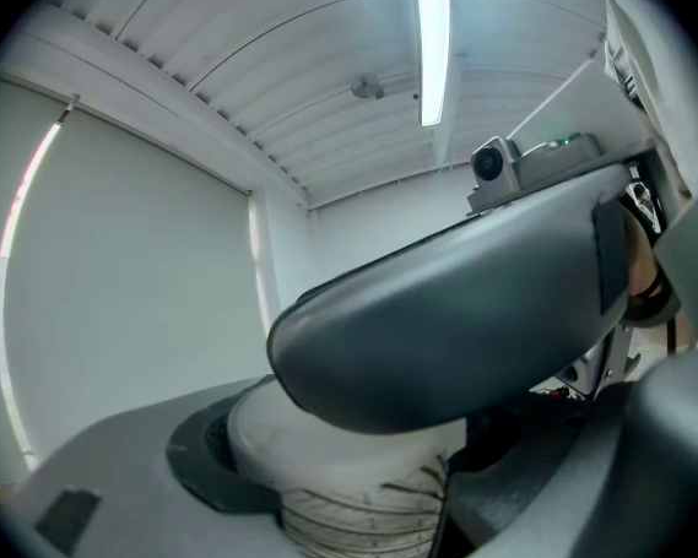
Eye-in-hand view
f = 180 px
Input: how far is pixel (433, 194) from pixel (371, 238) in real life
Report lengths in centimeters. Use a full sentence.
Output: Pixel (371, 238) and pixel (433, 194) are 110.9 centimeters apart.
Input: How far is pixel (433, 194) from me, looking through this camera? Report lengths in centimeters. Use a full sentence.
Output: The z-distance from the camera to pixel (433, 194) is 238.4 centimeters.
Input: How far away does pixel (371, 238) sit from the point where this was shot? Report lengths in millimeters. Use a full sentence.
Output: From the viewpoint of this photo, pixel (371, 238) is 2552 millimeters away.
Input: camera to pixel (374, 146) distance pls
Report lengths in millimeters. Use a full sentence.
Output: Relative to the camera, pixel (374, 146) sits at a depth of 2012 millimeters.
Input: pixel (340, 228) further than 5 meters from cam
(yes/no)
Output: no
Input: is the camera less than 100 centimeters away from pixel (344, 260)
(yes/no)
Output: no
